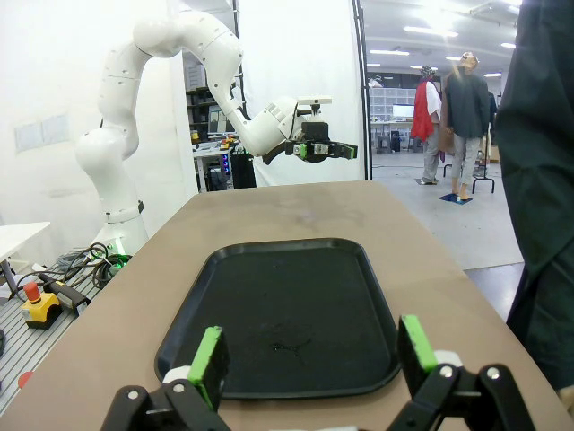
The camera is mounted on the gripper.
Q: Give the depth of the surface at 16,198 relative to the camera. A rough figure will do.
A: 1.9 m
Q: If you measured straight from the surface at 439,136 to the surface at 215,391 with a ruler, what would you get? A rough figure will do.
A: 4.4 m
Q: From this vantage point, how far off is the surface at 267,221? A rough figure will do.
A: 0.7 m
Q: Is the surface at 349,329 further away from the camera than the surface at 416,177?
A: no
